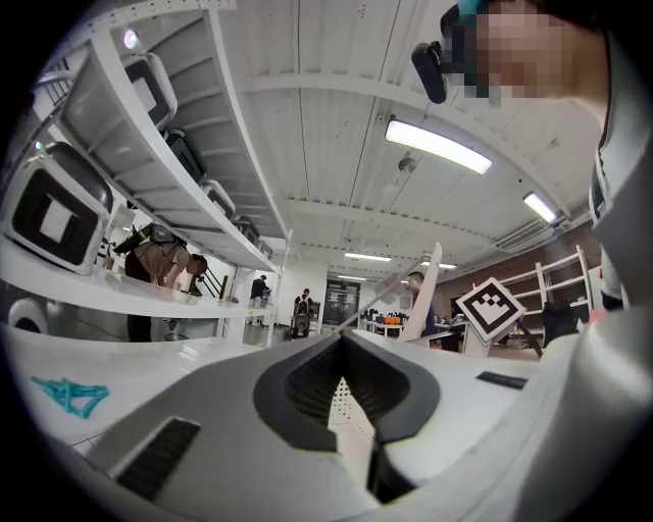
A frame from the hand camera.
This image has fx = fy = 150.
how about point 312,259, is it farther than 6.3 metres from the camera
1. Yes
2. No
2
